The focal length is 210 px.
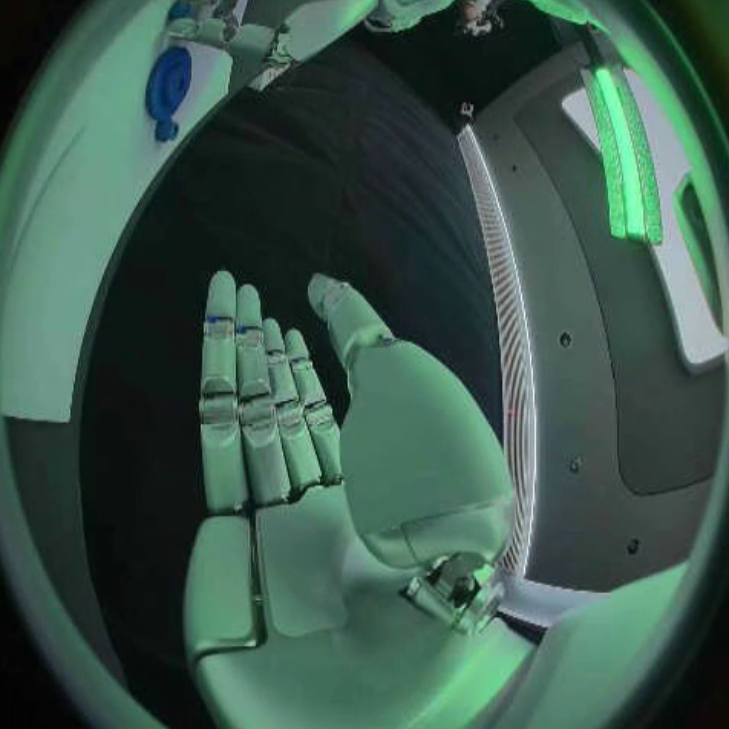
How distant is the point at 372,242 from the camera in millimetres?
820

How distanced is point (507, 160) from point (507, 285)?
1198 mm

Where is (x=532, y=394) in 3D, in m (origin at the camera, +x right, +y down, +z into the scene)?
(1.280, 0.186, 1.281)

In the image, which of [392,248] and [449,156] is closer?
[392,248]

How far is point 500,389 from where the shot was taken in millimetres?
1333

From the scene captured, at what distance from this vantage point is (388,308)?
0.826 metres

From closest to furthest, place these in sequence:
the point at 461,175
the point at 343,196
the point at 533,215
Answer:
the point at 343,196 → the point at 533,215 → the point at 461,175

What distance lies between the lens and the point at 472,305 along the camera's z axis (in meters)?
1.291

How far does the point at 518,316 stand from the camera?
1.407m

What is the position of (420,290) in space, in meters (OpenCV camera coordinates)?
(0.274, -0.291, 0.971)

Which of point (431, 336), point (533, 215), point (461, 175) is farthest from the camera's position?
point (461, 175)

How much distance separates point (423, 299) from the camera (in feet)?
3.194

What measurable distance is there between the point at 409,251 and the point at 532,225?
1.389m

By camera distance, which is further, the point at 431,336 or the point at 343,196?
the point at 431,336

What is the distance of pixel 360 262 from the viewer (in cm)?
76.4

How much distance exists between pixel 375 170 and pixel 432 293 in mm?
602

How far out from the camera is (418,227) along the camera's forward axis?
1051mm

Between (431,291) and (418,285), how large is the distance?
9.6 cm

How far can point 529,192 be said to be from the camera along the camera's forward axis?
1.294 metres

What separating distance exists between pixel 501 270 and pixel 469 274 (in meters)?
0.521

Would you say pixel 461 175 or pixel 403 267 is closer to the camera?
pixel 403 267

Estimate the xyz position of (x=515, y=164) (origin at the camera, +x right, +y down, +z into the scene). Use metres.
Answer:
(1.525, -1.603, 1.386)

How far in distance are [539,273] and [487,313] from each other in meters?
0.571
